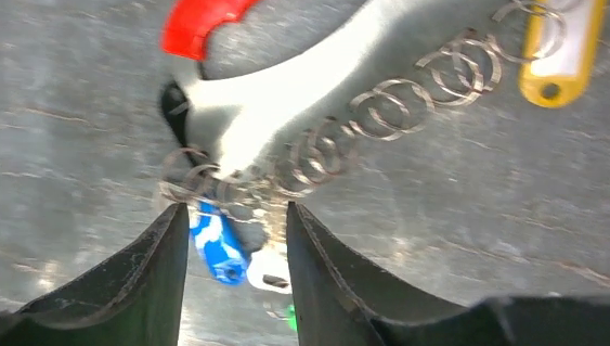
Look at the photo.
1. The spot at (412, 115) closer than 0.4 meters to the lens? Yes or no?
yes
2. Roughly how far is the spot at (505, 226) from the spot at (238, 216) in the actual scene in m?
~0.114 meters
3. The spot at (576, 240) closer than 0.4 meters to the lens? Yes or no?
yes
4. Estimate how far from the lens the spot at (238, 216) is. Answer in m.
Around 0.220 meters.
